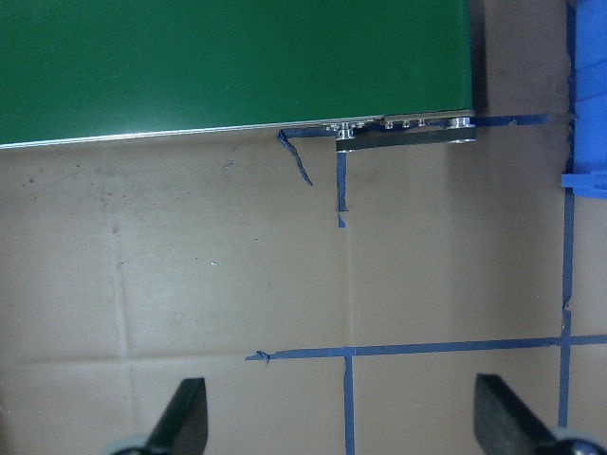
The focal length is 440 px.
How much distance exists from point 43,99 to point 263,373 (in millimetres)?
348

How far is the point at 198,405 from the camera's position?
0.446 ft

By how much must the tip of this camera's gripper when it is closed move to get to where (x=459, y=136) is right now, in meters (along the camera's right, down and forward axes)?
(0.123, -0.138, 0.225)

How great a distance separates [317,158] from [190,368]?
0.889ft

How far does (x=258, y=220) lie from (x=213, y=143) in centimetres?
9.3

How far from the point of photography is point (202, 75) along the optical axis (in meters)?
0.39

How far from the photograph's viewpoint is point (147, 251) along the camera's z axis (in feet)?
1.56

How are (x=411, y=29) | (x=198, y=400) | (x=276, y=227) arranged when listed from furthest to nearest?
(x=276, y=227) > (x=411, y=29) > (x=198, y=400)

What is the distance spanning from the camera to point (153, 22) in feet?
1.25

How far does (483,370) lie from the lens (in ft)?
1.60

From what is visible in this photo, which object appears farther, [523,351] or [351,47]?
[523,351]

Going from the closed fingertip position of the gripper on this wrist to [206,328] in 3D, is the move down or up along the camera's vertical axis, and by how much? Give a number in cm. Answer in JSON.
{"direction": "down", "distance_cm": 5.4}

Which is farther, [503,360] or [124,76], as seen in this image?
[503,360]

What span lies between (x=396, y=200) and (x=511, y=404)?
0.35m

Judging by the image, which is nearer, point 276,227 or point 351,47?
point 351,47

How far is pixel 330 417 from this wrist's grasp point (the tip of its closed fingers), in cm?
37.2

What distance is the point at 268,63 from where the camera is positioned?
384mm

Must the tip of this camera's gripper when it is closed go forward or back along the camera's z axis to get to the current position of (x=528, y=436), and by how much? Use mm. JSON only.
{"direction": "back", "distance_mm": 50}

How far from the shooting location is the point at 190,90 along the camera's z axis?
0.39 metres

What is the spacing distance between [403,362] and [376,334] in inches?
1.77

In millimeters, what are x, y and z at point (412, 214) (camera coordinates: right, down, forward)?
(113, -14, 468)

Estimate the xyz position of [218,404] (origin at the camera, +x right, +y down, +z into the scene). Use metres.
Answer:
(-0.098, 0.200, 0.497)

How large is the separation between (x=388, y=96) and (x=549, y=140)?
0.20m

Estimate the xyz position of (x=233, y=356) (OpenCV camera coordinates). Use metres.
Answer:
(-0.080, 0.144, 0.490)

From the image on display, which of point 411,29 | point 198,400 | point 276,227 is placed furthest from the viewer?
point 276,227

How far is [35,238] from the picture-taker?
1.563 feet

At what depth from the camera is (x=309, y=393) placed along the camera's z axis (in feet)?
1.62
